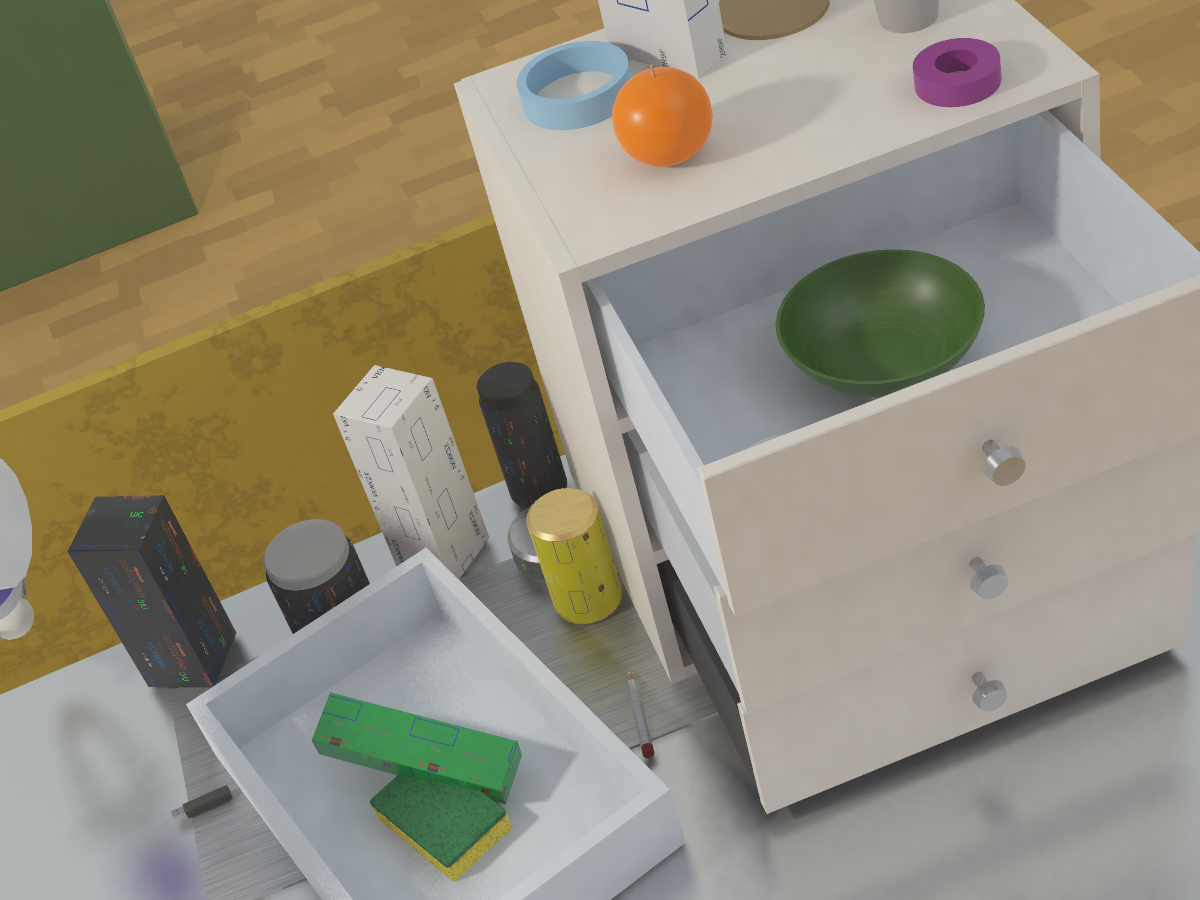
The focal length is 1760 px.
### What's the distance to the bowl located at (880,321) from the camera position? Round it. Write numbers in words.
four feet

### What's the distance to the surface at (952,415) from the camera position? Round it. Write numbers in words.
four feet

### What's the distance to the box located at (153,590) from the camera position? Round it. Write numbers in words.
five feet

